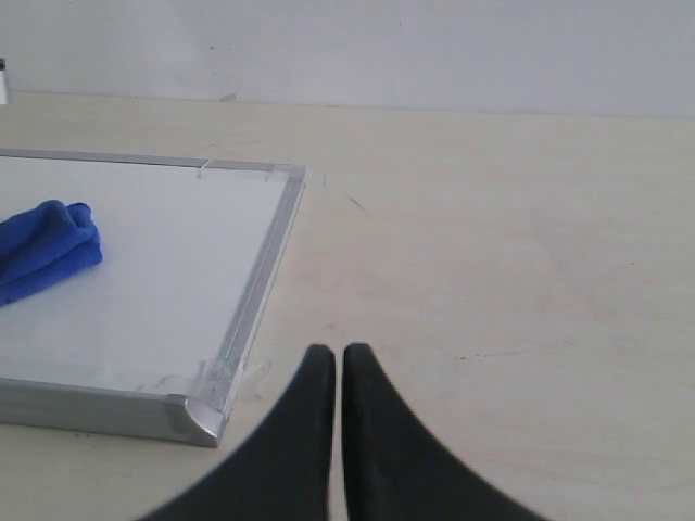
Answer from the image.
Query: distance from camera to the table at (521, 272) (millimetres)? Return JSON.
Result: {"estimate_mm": 402}
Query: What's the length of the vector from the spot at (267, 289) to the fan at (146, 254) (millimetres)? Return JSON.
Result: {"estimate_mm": null}
